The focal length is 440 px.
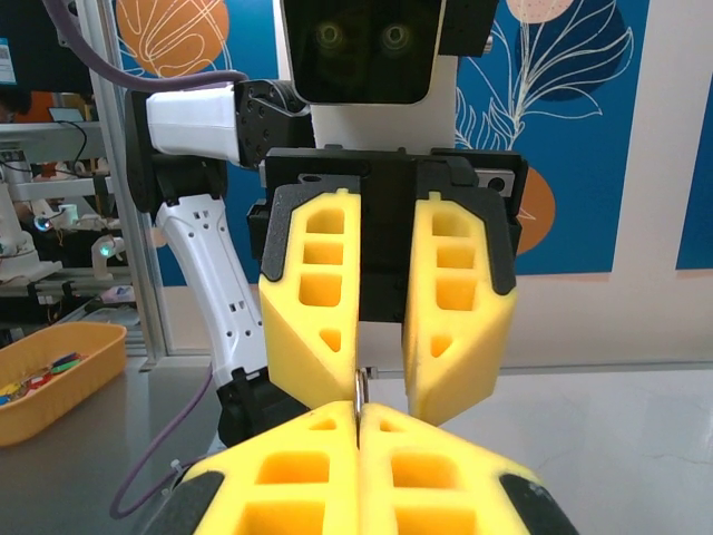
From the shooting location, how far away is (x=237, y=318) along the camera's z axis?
1.429 feet

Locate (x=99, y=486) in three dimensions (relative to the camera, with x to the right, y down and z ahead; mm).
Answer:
(-288, 248, 490)

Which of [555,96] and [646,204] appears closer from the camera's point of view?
[555,96]

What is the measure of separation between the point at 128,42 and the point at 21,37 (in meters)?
0.23

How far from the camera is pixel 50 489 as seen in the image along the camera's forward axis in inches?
19.23

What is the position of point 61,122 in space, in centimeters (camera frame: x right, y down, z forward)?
(-50.7, -25.2, 75.2)

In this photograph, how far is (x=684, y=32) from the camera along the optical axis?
24.54 inches

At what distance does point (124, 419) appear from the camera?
606 mm

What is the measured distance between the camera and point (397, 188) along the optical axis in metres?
0.15

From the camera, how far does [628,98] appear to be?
65.1cm

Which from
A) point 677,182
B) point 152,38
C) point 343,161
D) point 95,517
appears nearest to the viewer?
point 343,161

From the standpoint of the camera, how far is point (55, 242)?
1.19 metres

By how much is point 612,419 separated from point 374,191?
0.58 m

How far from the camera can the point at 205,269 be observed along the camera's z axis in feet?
1.43

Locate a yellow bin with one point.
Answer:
[56, 369]

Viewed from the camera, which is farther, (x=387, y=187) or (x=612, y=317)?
(x=612, y=317)

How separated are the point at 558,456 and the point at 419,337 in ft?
1.69

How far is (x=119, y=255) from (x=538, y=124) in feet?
3.40
